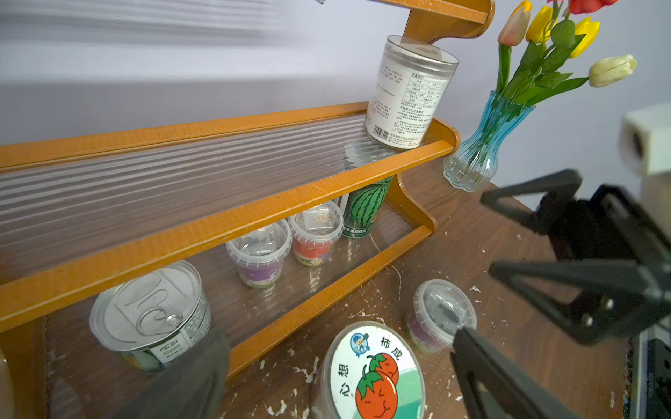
hand lateral shift for the cups at pixel (260, 250) - 84 mm left
the cups at pixel (260, 250) forward distance from tips along the tool axis - 144 mm
